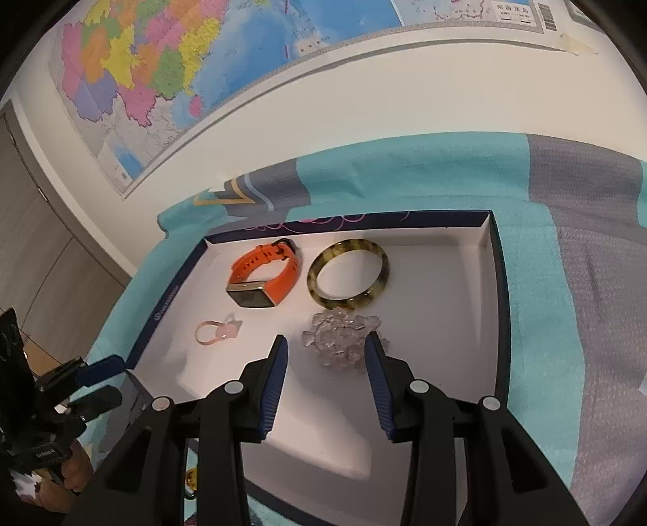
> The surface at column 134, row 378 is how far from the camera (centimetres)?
That's 17.2 centimetres.
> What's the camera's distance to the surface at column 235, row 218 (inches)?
It's about 15.0 inches away.
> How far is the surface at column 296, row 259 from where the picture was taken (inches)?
8.0 inches or so.
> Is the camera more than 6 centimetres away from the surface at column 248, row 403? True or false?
true
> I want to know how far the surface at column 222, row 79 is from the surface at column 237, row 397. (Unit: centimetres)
32.8 centimetres
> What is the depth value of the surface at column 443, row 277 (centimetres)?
The camera is 15.0 centimetres from the surface at column 443, row 277.
